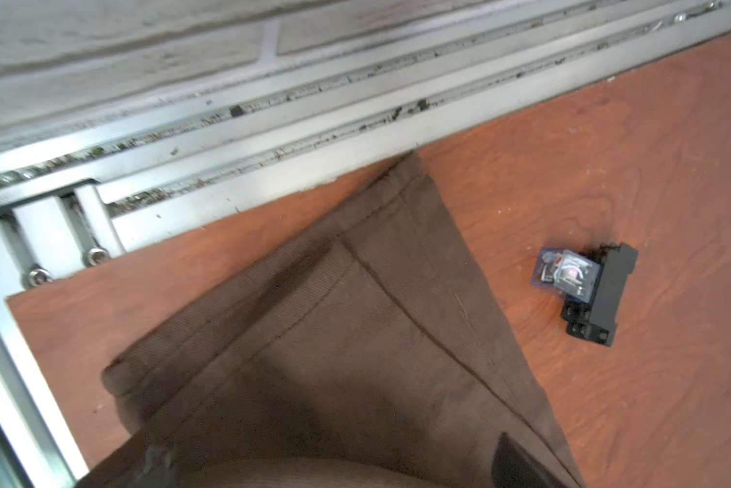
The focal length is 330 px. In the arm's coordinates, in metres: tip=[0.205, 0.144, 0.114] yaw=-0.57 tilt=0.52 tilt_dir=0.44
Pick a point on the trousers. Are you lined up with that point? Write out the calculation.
Trousers: at (358, 344)
Going straight down, the gripper lands at: (289, 349)
Error right in the image ≈ 0.043 m
Error up in the image ≈ -0.001 m
Image right, in the arm's axes = (cos(yaw), sin(yaw)) = (cos(-0.57), sin(-0.57)) = (0.842, -0.540)
Image up, in the arm's axes = (-sin(yaw), cos(yaw)) = (0.540, 0.842)
Move = error right * image right + error up * image up = 0.043 * (0.842, -0.540) + (-0.001) * (0.540, 0.842) = (0.036, -0.024) m
New position = tip + move = (0.205, 0.144) + (0.036, -0.024) = (0.241, 0.120) m
Length of the move = sqrt(0.036^2 + (-0.024)^2) = 0.043 m
Lined up (within 0.02 m)? 0.043 >= 0.02, so no
